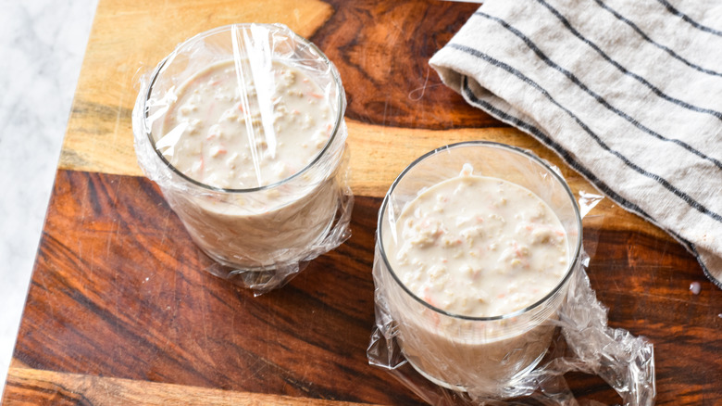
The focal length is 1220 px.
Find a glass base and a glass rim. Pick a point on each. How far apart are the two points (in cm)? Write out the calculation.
Glass base: pixel (489, 390), depth ≈ 54.0 cm
Glass rim: pixel (500, 146), depth ≈ 53.5 cm
Offset across the image ≈ 10.8 cm
Depth offset = 54.0 − 53.5 = 0.5 cm
Total distance = √(offset across the image² + depth offset²) = √(10.8² + 0.5²) = 10.8 cm
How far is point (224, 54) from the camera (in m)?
0.579
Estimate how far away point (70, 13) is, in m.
0.771
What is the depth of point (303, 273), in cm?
57.6
